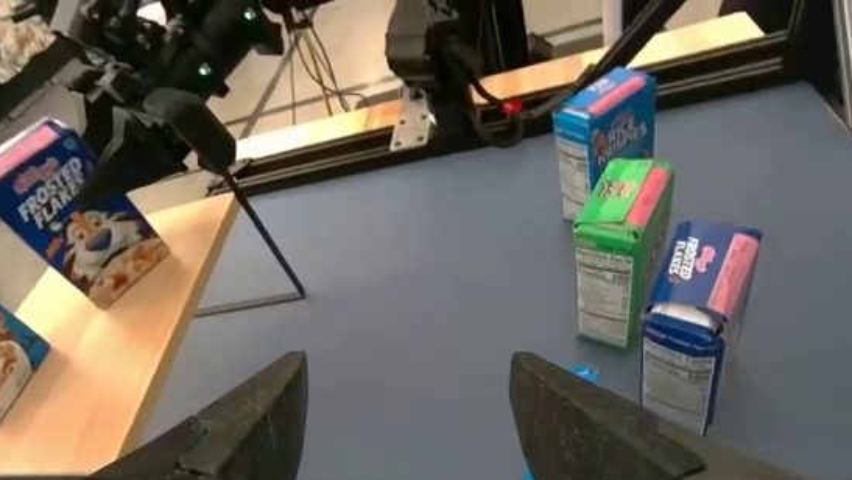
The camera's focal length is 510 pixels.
If the gripper must move toward the pink strip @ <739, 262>, should it shift right or left in this view? Answer in JSON.
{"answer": "right"}
Suppose you trimmed away the left half of the picture. Would most of the pink strip remain? Answer in JSON.
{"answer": "yes"}
If a curtain were drawn across the photo starting from the left edge, would the green box @ <620, 223> be hidden before the centre is? Answer in JSON.
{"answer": "no"}
